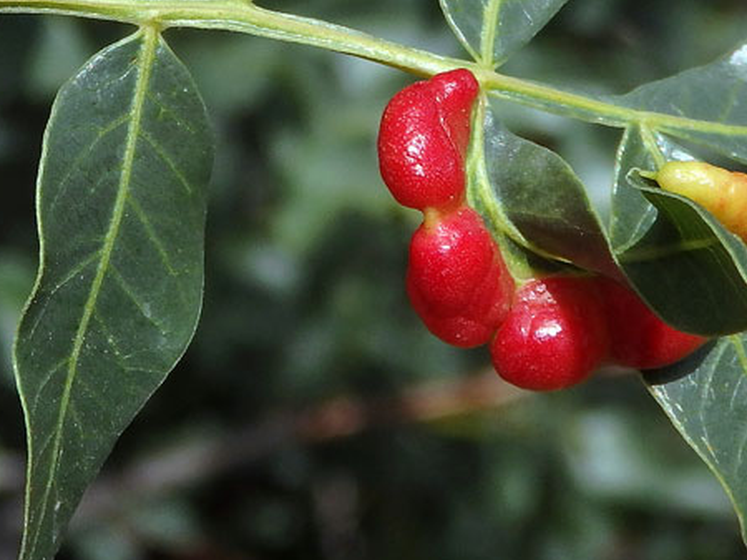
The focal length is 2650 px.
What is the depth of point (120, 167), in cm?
17.8
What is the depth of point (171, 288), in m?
0.18
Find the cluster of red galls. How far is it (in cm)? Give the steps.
Pixel: (482, 273)
Opposite edges: (382, 117), (595, 368)
Span in pixels = √((595 - 382)² + (368 - 117)²) = 329 px
Physical span ≈ 2.2 cm
Distance = focal length · physical span / span in pixels = 2650 · 2.2 / 329 = 17.7 cm
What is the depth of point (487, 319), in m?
0.18
